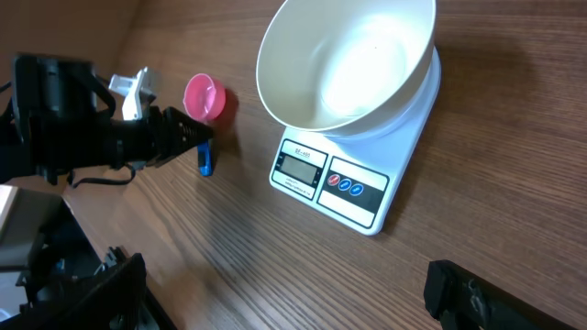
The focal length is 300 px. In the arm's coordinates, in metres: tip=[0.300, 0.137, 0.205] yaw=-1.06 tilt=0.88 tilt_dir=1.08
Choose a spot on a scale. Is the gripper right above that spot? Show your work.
Scale: at (339, 172)
Spot straight below the gripper: (423, 258)
Error right in the picture ~ -0.069 m
Error up in the picture ~ 0.086 m
Picture right, in the arm's axes = (cos(yaw), sin(yaw)) = (cos(-1.06), sin(-1.06)) = (0.489, -0.872)
Picture up, in the arm's axes = (-sin(yaw), cos(yaw)) = (0.872, 0.489)
Move = error right * picture right + error up * picture up = -0.069 * (0.489, -0.872) + 0.086 * (0.872, 0.489) = (0.041, 0.102) m
Target = tip + move = (0.300, 0.137) + (0.041, 0.102) = (0.341, 0.239) m
Length of the move = sqrt(0.041**2 + 0.102**2) = 0.110 m
Lined up (within 0.02 m)? 0.110 >= 0.02, so no
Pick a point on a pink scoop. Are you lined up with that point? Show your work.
Pink scoop: at (204, 96)
Spot straight below the gripper: (423, 258)
Error right in the picture ~ -0.302 m
Error up in the picture ~ 0.247 m
Picture right, in the arm's axes = (cos(yaw), sin(yaw)) = (cos(-1.06), sin(-1.06)) = (0.489, -0.872)
Picture up, in the arm's axes = (-sin(yaw), cos(yaw)) = (0.872, 0.489)
Move = error right * picture right + error up * picture up = -0.302 * (0.489, -0.872) + 0.247 * (0.872, 0.489) = (0.068, 0.384) m
Target = tip + move = (0.300, 0.137) + (0.068, 0.384) = (0.368, 0.521) m
Length of the move = sqrt(0.068**2 + 0.384**2) = 0.390 m
Lined up (within 0.02 m)? 0.390 >= 0.02, so no
